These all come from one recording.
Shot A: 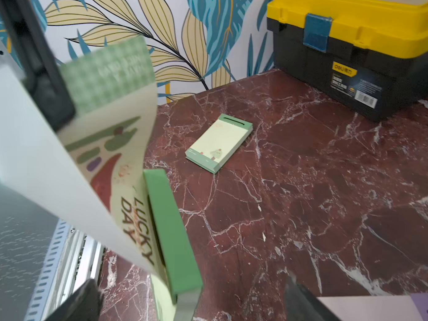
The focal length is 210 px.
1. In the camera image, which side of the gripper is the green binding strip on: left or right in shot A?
left
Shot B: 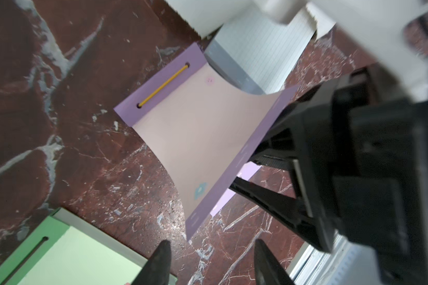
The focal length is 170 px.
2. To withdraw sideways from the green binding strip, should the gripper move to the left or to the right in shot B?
right
